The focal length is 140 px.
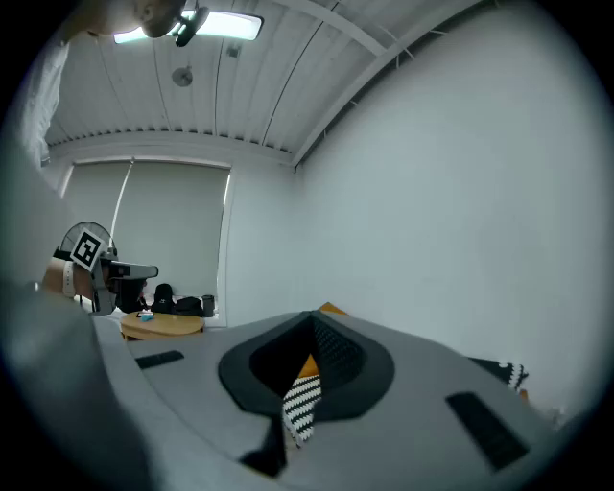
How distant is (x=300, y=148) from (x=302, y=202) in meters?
0.755

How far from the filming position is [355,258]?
1.056 meters

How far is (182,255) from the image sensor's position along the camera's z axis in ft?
4.779

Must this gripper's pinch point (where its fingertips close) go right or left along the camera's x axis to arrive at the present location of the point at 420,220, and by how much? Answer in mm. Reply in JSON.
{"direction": "right", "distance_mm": 577}

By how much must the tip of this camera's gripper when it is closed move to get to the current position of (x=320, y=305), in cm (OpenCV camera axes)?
(10.2, 57.7, 128.6)

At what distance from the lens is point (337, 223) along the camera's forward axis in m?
1.277

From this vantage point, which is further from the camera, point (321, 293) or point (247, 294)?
point (247, 294)

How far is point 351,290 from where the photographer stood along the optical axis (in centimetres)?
105.7

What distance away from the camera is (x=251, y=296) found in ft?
5.426

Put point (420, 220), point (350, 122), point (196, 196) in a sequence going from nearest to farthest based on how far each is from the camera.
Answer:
point (420, 220) < point (350, 122) < point (196, 196)

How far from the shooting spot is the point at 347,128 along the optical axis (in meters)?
1.190

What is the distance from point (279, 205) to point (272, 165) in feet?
2.163

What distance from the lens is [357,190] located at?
108.1 centimetres

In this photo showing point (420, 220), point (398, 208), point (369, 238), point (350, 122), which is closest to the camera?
point (420, 220)

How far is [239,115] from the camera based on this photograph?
1275 mm

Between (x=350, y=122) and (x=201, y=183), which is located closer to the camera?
(x=350, y=122)

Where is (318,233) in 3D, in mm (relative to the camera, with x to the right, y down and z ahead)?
(71, -104, 1556)

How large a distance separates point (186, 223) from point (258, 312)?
1.461m

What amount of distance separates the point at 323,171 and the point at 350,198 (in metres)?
0.625

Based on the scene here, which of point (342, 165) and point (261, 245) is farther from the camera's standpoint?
point (261, 245)

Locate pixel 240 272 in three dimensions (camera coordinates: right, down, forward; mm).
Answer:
(-862, 360, 1632)

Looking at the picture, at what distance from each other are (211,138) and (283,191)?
1287mm

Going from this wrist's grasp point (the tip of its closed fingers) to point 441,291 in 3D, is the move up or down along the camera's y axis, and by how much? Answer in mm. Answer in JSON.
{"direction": "down", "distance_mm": 170}

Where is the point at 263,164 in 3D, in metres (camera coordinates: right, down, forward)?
(-0.706, -1.158, 1.917)

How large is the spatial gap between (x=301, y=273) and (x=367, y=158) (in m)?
1.448

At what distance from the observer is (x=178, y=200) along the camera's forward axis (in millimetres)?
1473

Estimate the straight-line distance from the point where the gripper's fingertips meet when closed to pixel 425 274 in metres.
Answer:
0.768
